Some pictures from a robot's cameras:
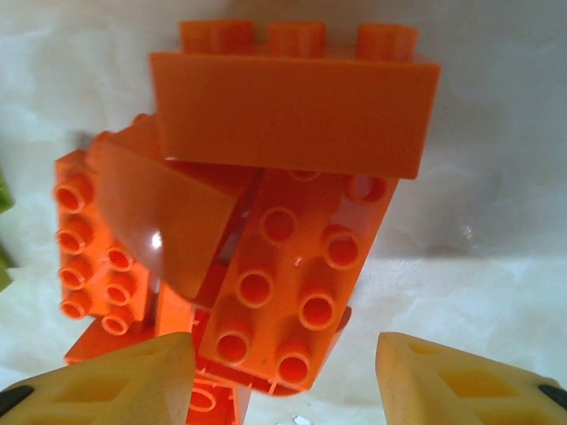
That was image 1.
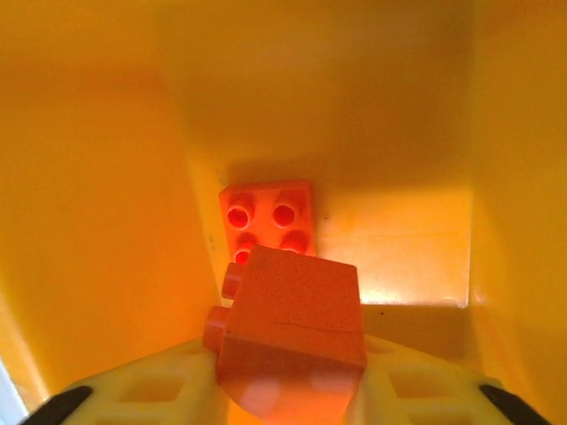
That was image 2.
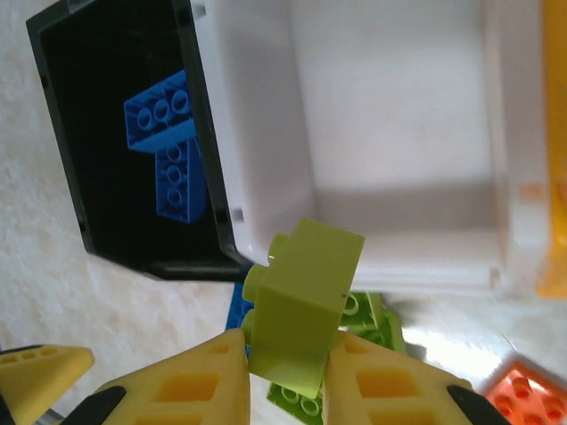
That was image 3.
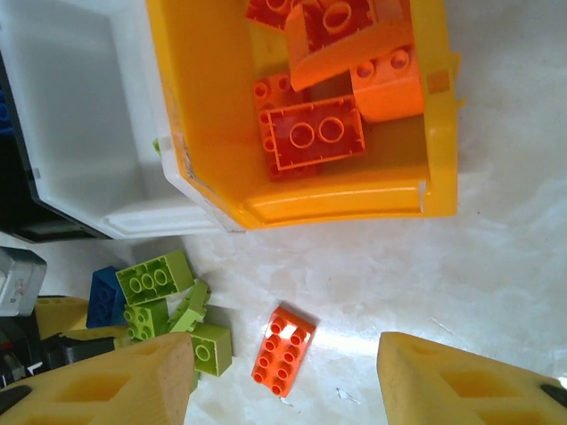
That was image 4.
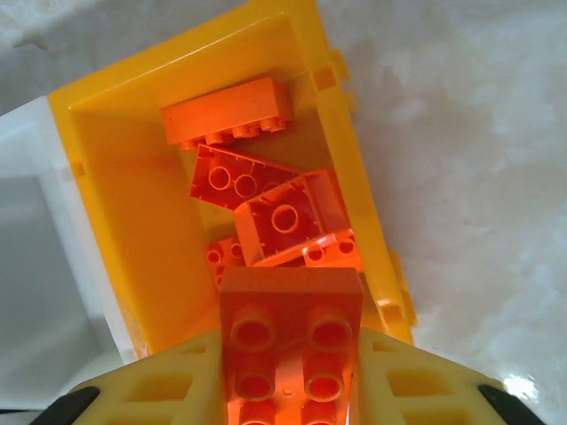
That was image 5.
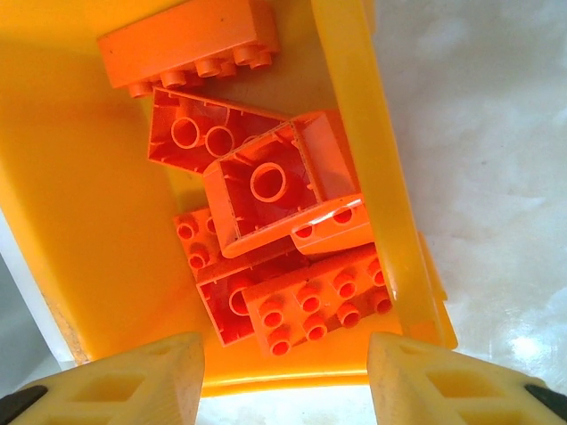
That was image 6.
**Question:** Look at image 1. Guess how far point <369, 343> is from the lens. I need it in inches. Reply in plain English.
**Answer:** From where the picture was taken, point <369, 343> is about 5.0 inches away.

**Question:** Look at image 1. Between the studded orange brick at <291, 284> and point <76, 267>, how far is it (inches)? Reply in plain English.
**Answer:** Measured point to point, point <76, 267> and the studded orange brick at <291, 284> are 3.0 inches apart.

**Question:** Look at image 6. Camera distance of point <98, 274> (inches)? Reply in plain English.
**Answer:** The estimated depth of point <98, 274> from the camera is 5.1 inches.

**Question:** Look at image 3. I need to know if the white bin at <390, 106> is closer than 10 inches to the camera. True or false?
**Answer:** true

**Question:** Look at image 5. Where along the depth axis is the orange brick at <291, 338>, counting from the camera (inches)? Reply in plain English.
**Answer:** Measured from the camera, the orange brick at <291, 338> is 3.1 inches away.

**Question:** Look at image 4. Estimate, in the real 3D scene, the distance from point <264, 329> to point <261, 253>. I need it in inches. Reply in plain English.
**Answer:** A string stretched from point <264, 329> to point <261, 253> would measure 2.4 inches.

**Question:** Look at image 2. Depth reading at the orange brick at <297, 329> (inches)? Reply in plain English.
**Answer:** Along the camera's viewing axis, the orange brick at <297, 329> is 2.9 inches out.

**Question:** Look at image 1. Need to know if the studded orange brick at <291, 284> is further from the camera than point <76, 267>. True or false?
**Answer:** false

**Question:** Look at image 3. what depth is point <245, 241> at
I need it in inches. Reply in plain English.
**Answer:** The range from the camera to point <245, 241> is 6.4 inches.

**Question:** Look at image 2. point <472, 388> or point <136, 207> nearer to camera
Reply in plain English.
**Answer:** Weighing point <472, 388> against point <136, 207> for camera distance, the nearer is point <472, 388>.

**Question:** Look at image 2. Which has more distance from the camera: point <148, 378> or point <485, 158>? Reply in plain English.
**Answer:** Of point <485, 158> and point <148, 378>, the more distant from the viewpoint is point <485, 158>.

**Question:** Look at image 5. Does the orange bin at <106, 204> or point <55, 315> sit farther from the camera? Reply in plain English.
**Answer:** In terms of distance to the camera, between the orange bin at <106, 204> and point <55, 315> the larger belongs to point <55, 315>.

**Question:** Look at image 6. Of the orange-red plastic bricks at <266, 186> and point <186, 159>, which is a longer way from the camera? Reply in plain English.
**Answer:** Of the orange-red plastic bricks at <266, 186> and point <186, 159>, the one farther from the camera is point <186, 159>.

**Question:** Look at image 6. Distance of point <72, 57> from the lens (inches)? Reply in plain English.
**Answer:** From the lens, point <72, 57> is about 5.3 inches away.

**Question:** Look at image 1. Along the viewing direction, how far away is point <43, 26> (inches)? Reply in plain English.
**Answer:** Point <43, 26> has a depth from the camera of 3.6 inches.

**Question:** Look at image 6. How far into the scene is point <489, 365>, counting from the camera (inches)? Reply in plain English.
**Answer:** The camera is separated from point <489, 365> by 2.8 inches.

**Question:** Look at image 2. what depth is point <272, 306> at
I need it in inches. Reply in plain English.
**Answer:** The z-distance from the camera to point <272, 306> is 3.0 inches.

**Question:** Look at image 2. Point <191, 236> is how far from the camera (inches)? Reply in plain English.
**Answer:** The distance from the camera to point <191, 236> comes out to 5.2 inches.

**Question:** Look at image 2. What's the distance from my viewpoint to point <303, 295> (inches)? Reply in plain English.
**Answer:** The camera sees point <303, 295> at a depth of 3.2 inches.

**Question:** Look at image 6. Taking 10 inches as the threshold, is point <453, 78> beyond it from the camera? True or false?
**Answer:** false

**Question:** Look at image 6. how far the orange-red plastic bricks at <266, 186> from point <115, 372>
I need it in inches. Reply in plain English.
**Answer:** Straight-line distance, the orange-red plastic bricks at <266, 186> to point <115, 372>: 2.9 inches.

